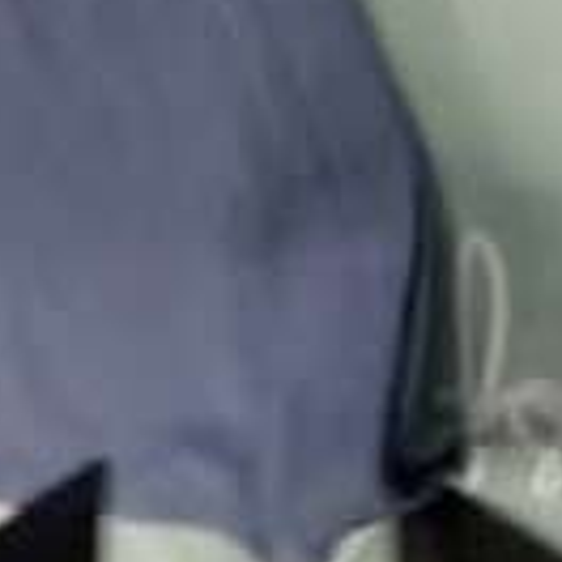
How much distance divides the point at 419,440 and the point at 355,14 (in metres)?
0.079

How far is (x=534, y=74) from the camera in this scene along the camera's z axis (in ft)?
0.424

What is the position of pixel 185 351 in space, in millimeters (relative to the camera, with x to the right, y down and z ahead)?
(-20, 14, 199)

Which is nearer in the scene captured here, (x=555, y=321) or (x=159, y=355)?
(x=555, y=321)

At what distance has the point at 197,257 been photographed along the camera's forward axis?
18.1 cm

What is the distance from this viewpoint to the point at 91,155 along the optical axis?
181 millimetres

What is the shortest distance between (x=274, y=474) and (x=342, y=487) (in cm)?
1.6

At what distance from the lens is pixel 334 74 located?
0.144 meters

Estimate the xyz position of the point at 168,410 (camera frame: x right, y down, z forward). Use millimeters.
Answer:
(-25, 28, 213)

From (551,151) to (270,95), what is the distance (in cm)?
4.4

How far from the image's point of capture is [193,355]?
0.651 ft

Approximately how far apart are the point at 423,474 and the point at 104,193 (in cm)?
8.0

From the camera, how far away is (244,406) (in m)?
0.198

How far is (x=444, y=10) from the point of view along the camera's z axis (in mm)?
130

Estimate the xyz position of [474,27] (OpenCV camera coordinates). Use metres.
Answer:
(0.025, -0.033, 0.130)

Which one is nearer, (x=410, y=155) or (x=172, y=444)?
(x=410, y=155)

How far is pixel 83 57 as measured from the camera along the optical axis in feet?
0.554

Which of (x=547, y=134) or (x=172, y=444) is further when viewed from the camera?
(x=172, y=444)

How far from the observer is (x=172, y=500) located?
0.752ft

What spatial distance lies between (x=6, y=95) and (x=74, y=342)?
59mm

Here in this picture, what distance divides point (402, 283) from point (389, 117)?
0.030 m
